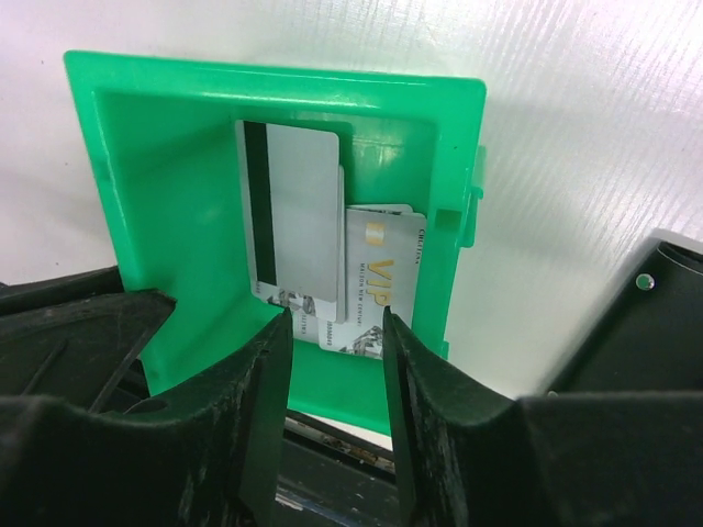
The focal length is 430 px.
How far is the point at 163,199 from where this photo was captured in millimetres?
158

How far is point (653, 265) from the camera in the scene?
0.568 feet

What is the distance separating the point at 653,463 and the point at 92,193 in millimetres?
285

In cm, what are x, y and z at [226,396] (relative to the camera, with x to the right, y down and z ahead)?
(-2.3, 2.4, 7.8)

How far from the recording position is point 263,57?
0.187 metres

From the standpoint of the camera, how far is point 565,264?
0.191 m

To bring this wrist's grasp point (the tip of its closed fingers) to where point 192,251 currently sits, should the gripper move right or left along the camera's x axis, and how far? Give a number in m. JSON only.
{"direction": "left", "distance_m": 0.061}

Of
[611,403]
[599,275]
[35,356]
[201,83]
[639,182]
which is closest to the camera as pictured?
[611,403]

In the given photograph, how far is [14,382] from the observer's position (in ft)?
0.466

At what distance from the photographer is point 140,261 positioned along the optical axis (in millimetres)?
153

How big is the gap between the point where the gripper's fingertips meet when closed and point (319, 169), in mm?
74

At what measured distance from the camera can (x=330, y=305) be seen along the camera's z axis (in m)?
0.223

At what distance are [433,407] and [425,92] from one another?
7.3cm

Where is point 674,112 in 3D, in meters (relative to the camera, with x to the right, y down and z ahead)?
(0.117, -0.056, 0.155)

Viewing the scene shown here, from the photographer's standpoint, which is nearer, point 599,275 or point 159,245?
point 159,245

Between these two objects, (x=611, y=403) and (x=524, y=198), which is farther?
(x=524, y=198)

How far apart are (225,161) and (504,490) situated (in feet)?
0.585

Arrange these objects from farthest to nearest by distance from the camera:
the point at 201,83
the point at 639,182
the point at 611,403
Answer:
1. the point at 639,182
2. the point at 201,83
3. the point at 611,403

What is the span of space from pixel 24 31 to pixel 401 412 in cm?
25.9

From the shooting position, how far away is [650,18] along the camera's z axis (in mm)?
145

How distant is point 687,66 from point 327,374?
0.196m

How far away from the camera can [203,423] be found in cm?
6.3

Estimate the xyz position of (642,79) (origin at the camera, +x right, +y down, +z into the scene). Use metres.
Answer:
(0.104, -0.067, 0.153)

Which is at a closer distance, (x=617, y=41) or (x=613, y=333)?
(x=617, y=41)

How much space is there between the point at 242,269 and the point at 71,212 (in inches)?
5.02

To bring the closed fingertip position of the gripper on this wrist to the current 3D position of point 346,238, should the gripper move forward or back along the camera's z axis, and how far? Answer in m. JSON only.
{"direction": "forward", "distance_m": 0.053}

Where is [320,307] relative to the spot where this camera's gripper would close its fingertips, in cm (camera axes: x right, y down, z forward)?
(-1.2, 0.2, 7.6)
